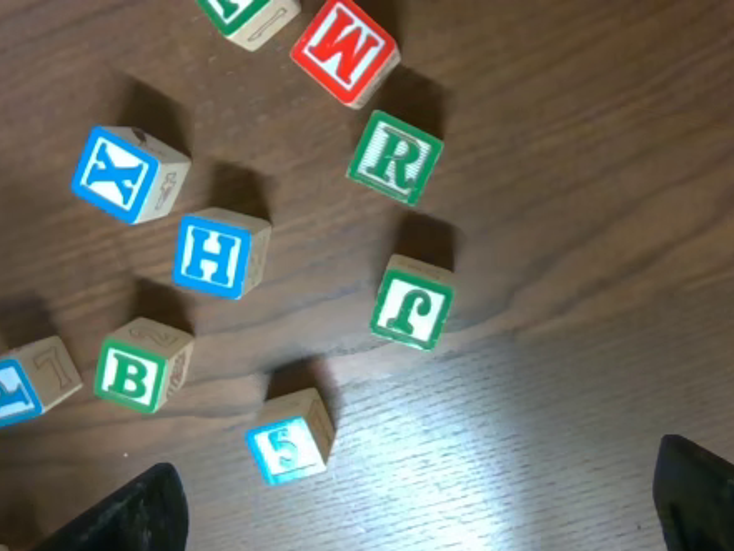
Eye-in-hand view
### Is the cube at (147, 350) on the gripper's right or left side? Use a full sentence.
Relative to the gripper, the cube at (147, 350) is on the left.

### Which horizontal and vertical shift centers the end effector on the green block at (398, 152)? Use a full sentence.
You point straight at the green block at (398, 152) after moving 0.2 cm left and 3.5 cm up.

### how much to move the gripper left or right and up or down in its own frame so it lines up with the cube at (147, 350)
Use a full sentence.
To center the cube at (147, 350) on the tool axis, the gripper moves 11.5 cm left and 5.0 cm down.

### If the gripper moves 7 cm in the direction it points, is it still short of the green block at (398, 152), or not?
yes

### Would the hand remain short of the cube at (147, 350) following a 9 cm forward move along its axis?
yes

